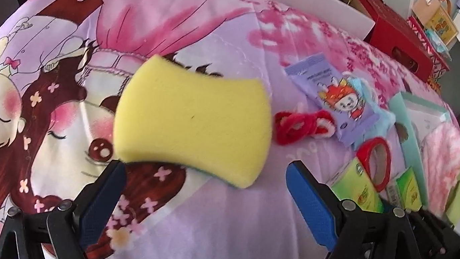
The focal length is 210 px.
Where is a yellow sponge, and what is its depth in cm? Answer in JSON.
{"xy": [194, 133], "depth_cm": 11.9}
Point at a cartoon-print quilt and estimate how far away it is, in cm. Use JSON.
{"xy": [206, 243], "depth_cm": 10.9}
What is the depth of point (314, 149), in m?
0.158
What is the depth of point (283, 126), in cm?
14.6
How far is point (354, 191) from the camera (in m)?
0.116
